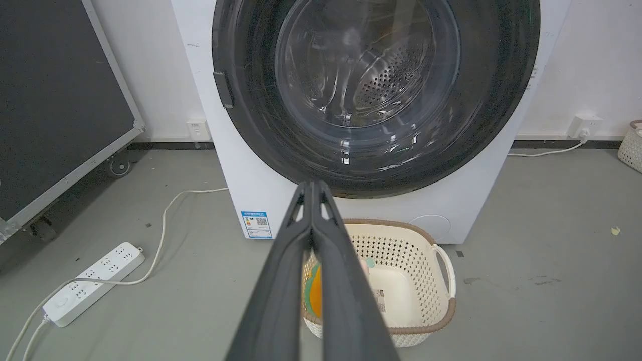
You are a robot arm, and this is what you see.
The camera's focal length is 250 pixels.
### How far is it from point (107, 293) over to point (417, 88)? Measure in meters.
0.908 meters

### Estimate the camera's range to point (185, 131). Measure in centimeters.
114.5 centimeters

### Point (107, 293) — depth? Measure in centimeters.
63.2 centimeters

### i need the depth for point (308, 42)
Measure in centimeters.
41.4 centimeters

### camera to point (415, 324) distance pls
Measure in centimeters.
51.0 centimeters

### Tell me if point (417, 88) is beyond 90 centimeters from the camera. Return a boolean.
false

